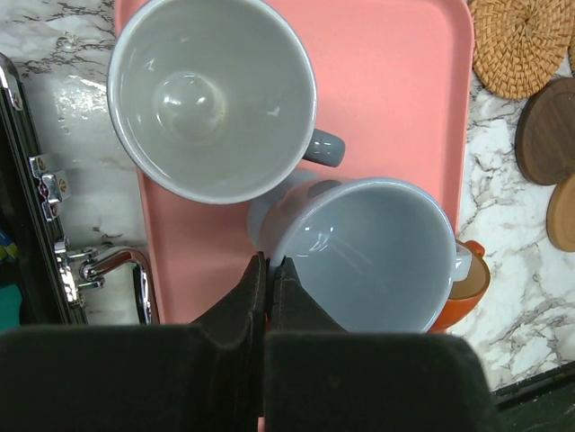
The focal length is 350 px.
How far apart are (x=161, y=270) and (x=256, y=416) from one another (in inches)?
5.94

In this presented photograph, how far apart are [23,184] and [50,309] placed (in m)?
0.058

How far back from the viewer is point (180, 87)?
175mm

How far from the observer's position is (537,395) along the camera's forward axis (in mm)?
400

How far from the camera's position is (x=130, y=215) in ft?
0.649

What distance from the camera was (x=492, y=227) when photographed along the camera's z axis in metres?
0.306

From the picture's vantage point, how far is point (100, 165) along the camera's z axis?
0.187m

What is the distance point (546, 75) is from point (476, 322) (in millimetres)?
220

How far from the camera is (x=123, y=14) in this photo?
166 millimetres

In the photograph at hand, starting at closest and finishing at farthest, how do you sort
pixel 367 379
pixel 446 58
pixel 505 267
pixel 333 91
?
pixel 367 379 → pixel 333 91 → pixel 446 58 → pixel 505 267

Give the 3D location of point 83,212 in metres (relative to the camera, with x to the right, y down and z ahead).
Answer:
(-0.112, -0.004, 0.189)

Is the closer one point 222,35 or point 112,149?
point 222,35

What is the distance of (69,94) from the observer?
17.4cm

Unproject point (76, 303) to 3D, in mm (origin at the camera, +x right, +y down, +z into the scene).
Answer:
(-103, 40, 168)

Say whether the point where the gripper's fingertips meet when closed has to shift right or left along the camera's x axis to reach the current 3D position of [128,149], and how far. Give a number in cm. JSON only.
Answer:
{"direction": "left", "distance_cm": 4.3}

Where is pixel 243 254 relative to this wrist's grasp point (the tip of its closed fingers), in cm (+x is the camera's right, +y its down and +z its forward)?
(-2.3, 0.3, 7.6)

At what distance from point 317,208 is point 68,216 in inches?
5.57

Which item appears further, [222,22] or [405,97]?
[405,97]

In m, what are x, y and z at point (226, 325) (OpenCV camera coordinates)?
(-0.014, 0.023, 0.078)

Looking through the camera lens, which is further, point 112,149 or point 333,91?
point 333,91

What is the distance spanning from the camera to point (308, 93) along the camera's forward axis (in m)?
0.127

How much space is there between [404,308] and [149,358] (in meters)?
0.154

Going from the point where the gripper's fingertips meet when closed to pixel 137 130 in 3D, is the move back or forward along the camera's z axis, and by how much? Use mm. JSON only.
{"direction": "back", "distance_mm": 36}

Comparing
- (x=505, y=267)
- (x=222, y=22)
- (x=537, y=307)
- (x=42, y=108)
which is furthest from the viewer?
(x=537, y=307)

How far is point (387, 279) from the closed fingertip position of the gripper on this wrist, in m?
0.062

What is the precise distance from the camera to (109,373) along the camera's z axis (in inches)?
1.23
